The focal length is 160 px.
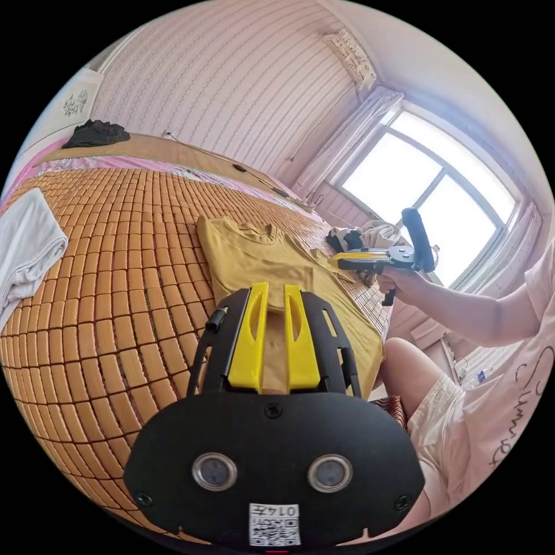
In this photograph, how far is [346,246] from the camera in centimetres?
95.7

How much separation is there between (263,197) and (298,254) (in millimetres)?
562

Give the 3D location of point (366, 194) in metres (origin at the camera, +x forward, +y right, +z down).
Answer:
(2.014, 1.288, -1.316)

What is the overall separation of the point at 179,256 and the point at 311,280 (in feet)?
1.225

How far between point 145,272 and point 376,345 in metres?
0.646

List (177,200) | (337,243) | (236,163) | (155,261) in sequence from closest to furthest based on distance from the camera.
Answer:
(155,261) → (177,200) → (337,243) → (236,163)

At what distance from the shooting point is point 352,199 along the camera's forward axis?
2.046 metres

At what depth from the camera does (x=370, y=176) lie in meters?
1.904

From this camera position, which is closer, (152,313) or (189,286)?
(152,313)

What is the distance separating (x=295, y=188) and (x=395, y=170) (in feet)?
5.163

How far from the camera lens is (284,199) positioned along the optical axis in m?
1.292

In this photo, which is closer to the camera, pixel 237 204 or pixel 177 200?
pixel 177 200

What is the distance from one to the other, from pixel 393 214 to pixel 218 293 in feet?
8.201

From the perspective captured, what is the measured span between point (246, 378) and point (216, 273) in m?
0.259

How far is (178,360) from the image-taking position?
0.166 metres

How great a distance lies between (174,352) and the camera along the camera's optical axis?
168 millimetres

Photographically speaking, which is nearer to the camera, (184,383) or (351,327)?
(184,383)

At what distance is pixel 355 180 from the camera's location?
81.16 inches

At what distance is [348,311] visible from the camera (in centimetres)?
51.8

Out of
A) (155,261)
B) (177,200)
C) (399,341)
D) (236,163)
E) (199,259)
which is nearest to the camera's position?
(155,261)

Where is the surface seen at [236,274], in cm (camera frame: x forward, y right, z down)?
(33.4, -9.3, -1.8)

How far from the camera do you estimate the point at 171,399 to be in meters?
0.129

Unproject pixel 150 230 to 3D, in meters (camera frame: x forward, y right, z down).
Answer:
(0.266, -0.274, -0.110)
